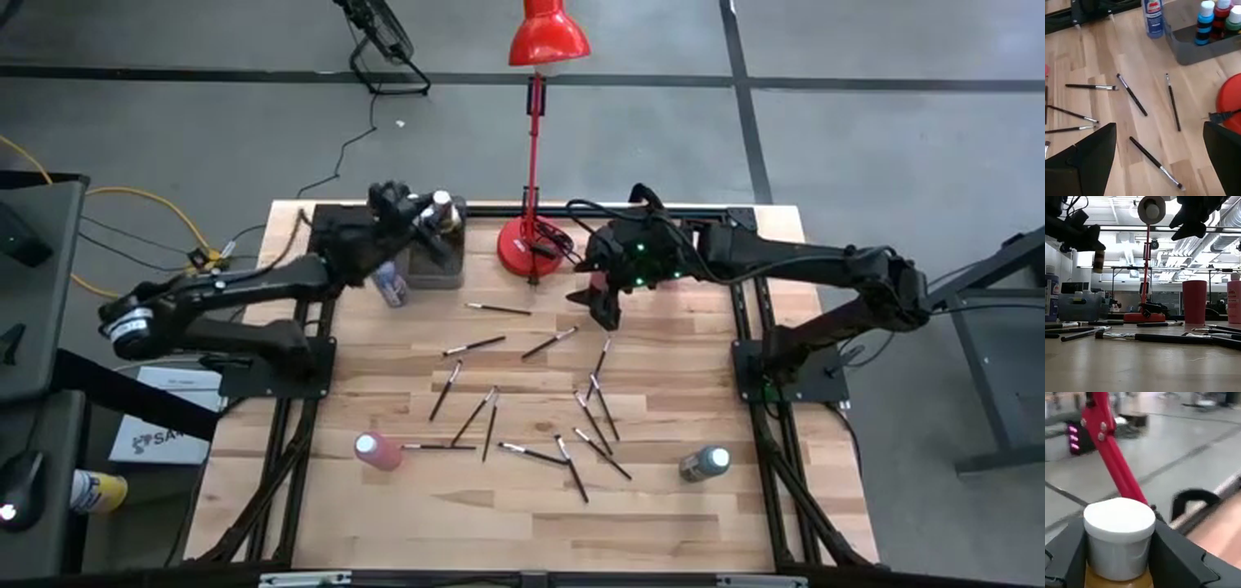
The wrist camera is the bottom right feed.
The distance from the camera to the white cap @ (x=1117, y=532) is 3.4 in.
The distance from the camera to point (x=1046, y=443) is 143.9 in.
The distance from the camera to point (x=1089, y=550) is 3.6 in.
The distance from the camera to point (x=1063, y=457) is 131.1 in.
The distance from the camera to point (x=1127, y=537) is 3.4 in.
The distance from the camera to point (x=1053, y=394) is 117.7 in.
